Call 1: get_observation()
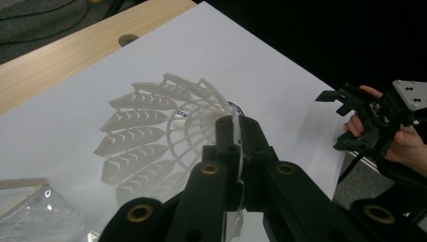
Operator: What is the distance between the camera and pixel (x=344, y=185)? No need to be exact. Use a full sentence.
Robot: Pixel (x=344, y=185) sits 129 cm from the camera.
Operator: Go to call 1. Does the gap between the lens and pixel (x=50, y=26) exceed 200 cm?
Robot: no
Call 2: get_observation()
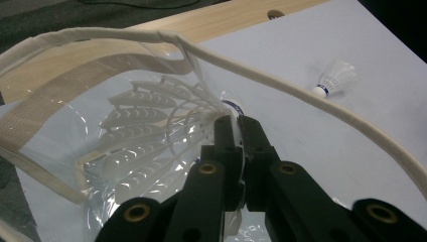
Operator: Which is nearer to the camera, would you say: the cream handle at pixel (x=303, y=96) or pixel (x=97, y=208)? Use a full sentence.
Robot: Looking at the cream handle at pixel (x=303, y=96) and pixel (x=97, y=208), what sits nearer the lens is the cream handle at pixel (x=303, y=96).
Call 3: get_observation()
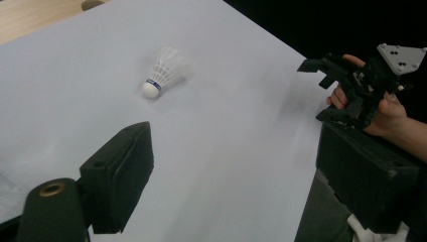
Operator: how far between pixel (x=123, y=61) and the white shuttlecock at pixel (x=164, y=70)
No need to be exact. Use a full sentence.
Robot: The white shuttlecock at pixel (x=164, y=70) lies at a distance from pixel (x=123, y=61) of about 8 cm.
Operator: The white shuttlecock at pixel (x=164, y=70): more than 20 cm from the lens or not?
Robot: yes
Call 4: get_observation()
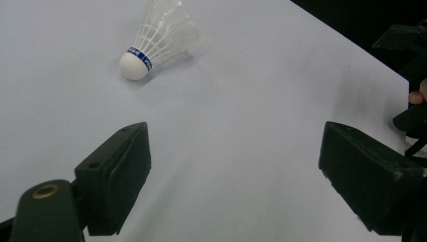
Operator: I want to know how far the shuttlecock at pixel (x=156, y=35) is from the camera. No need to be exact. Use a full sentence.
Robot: In this image, the depth of the shuttlecock at pixel (x=156, y=35) is roughly 20 cm.
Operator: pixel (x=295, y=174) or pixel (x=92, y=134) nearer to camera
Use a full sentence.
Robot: Of the two, pixel (x=295, y=174) and pixel (x=92, y=134), the one nearest the camera is pixel (x=92, y=134).
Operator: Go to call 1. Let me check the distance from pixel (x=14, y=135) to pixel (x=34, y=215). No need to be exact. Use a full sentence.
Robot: From pixel (x=14, y=135) to pixel (x=34, y=215) it is 12 cm.
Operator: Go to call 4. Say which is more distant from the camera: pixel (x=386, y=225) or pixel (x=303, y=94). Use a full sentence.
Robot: Looking at pixel (x=386, y=225) and pixel (x=303, y=94), the one further back is pixel (x=303, y=94).
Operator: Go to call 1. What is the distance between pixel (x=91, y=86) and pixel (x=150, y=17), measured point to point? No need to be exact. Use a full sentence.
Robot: From pixel (x=91, y=86) to pixel (x=150, y=17) it is 26 cm.
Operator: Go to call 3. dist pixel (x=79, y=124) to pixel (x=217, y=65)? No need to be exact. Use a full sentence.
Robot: Measured in 3D, the distance from pixel (x=79, y=124) to pixel (x=217, y=65) is 26 cm.
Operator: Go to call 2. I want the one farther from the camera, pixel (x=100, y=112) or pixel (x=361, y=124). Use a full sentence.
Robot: Between pixel (x=100, y=112) and pixel (x=361, y=124), the more distant from the lens is pixel (x=100, y=112).
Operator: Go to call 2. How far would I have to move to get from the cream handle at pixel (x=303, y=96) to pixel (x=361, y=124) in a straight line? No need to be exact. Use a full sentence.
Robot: Between the cream handle at pixel (x=303, y=96) and pixel (x=361, y=124), the distance is 4 cm.
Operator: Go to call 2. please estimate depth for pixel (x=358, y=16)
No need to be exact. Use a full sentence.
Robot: The camera depth at pixel (x=358, y=16) is 54 cm.
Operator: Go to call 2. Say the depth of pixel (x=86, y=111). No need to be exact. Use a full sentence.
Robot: Pixel (x=86, y=111) sits 31 cm from the camera.
